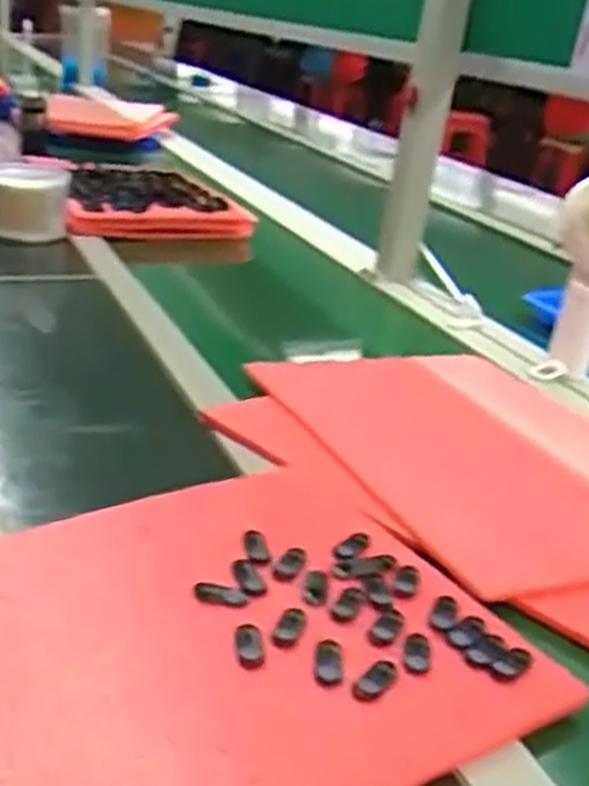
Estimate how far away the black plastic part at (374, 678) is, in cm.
45.1
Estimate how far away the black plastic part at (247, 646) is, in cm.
46.5
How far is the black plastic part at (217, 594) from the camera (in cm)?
50.6
